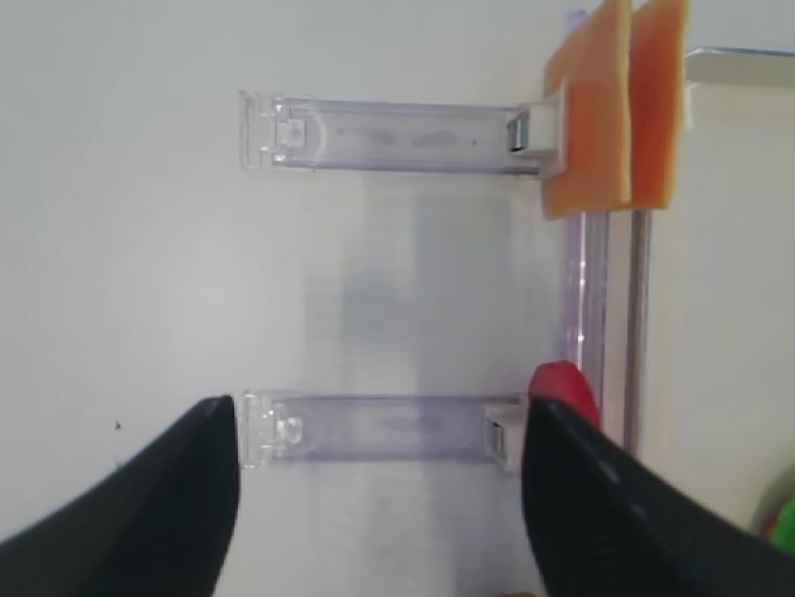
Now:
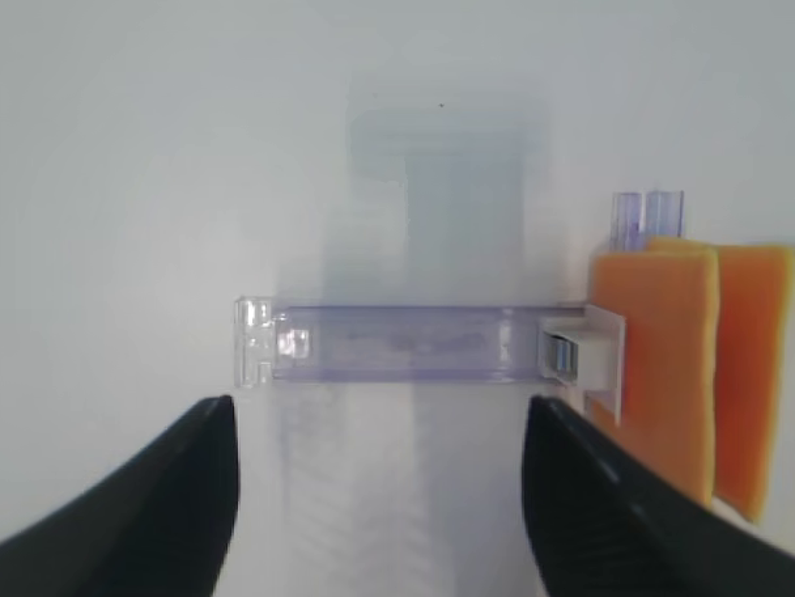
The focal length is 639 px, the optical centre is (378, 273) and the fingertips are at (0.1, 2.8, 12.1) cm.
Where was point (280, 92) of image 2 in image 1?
out of view
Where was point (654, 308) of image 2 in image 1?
[586, 61]
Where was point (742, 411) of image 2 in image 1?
[653, 123]
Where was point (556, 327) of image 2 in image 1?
[515, 115]
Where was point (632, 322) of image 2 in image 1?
[571, 83]
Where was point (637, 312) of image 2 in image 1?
[574, 71]
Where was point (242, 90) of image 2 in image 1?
out of view
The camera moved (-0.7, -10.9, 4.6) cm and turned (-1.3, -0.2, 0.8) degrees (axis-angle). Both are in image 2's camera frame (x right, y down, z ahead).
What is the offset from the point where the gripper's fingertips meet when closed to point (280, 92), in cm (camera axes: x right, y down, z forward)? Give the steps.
In image 1: out of view, so can't triangulate
Depth: about 27.1 cm
Right of the camera = (x - centre x) * depth / focal length = (280 - 378) * 27.1 / 639 = -4.2 cm
Down from the camera = (y - centre y) * depth / focal length = (92 - 273) * 27.1 / 639 = -7.7 cm
From the fingertips = (right, down, depth) - fingertips = (-4.2, -7.7, 27.1) - (0.1, 2.8, 12.1) = (-4.3, -10.5, 15.0) cm
Between the fingers? no
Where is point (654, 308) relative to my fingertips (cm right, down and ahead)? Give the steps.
In image 1: (586, 61)
Lens distortion: small
With the camera's turn undone = (586, 61) rotated by (1.3, 0.2, -0.8) degrees = (587, 42)
Shift in y = 42 - 308 = -266 px
Pixels from centre = 42 - 273 = -231 px
Depth = (focal length * move down - pixels from centre * move ahead) / shift = (639 * (-10.9) - (-231) * 4.6) / (-266) = (-6965.1 - (-1062.6)) / (-266) = -5902.5 / (-266) = 22.2 cm
Right of the camera = (x - centre x) * depth / focal length = (654 - 378) * 22.2 / 639 = 9.6 cm
Down from the camera = (y - centre y) * depth / focal length = (308 - 273) * 22.2 / 639 = 1.2 cm
From the fingertips = (right, down, depth) - fingertips = (9.6, 1.2, 22.2) - (0.1, 2.8, 12.1) = (9.5, -1.6, 10.1) cm
Between the fingers? no
